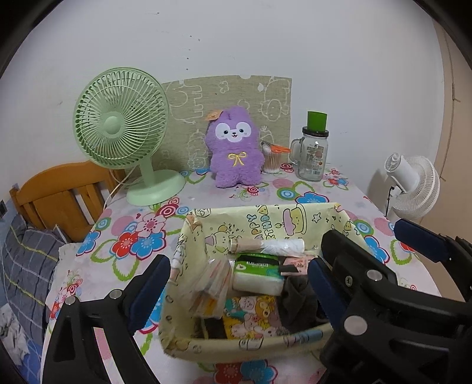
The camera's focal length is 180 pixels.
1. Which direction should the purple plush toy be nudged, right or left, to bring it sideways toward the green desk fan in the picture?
left
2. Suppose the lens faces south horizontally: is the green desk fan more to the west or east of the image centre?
east
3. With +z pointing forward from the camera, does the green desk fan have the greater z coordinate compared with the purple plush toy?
no
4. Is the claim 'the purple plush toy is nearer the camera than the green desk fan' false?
yes
